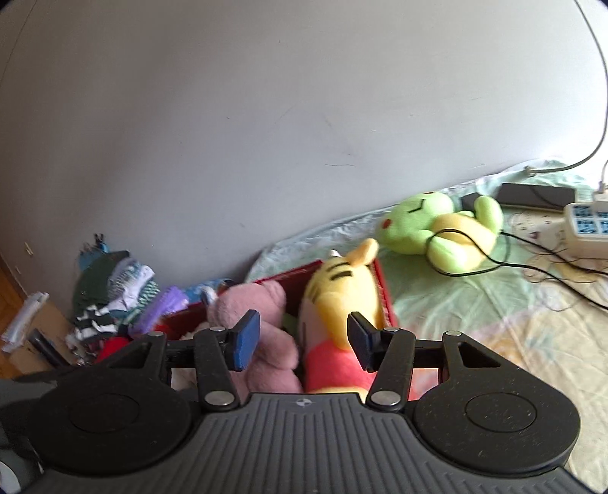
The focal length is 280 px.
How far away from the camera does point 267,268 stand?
610mm

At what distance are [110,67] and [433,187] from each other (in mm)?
854

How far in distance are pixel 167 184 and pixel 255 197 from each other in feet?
0.818

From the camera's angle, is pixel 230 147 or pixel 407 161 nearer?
pixel 407 161

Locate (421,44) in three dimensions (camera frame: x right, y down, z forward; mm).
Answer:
(218, -380, 402)

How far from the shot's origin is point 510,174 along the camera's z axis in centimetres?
45.0

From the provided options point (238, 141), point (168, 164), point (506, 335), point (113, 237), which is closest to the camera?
point (506, 335)

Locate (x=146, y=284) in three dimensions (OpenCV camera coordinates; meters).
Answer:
(-0.458, 0.108, 0.722)

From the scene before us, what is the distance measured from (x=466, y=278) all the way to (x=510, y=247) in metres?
0.090

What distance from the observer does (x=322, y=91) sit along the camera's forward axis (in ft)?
1.615

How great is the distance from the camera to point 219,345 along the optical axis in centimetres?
8.3

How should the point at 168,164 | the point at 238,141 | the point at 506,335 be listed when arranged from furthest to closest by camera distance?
the point at 168,164, the point at 238,141, the point at 506,335

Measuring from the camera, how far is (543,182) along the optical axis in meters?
0.390

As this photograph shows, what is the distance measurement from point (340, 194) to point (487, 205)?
330 millimetres

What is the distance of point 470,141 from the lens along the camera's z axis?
0.482 meters

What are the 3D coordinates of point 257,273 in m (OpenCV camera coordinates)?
(-0.104, 0.059, 0.613)

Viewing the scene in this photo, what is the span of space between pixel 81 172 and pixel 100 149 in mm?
149

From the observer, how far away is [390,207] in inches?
22.39

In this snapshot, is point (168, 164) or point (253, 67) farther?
point (168, 164)

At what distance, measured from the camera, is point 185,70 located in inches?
19.59

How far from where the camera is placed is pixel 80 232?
838mm

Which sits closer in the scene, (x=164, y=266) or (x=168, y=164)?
(x=168, y=164)

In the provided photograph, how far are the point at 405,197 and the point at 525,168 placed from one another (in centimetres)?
28.0
